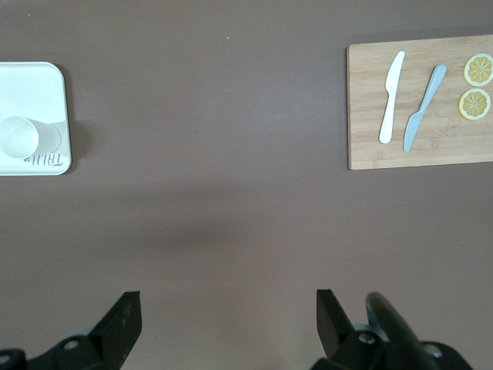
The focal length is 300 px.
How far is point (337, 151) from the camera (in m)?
0.604
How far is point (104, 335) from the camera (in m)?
0.113
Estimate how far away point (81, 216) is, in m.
0.625
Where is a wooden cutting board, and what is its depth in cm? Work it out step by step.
Location: (447, 139)
Edge pixels: (417, 40), (424, 165)
Apparent size = sqrt((424 - 417)**2 + (165 - 40)**2) = 125 px
Physical size ~ 24.2 cm
Distance = focal length * physical size / apparent size = 300 * 24.2 / 125 = 58.1 cm
